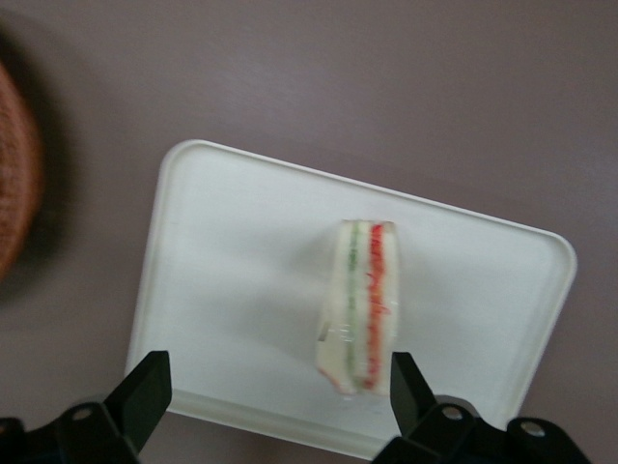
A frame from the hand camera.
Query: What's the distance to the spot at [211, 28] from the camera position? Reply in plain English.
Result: The estimated depth of the spot at [211, 28] from the camera is 0.315 metres.
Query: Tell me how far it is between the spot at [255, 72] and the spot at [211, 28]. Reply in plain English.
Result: The straight-line distance between the spot at [255, 72] and the spot at [211, 28] is 0.050 metres.
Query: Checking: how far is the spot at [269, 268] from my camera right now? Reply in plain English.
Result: The z-distance from the camera to the spot at [269, 268] is 0.351 metres.
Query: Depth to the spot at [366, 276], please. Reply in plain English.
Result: The estimated depth of the spot at [366, 276] from the camera is 0.299 metres.
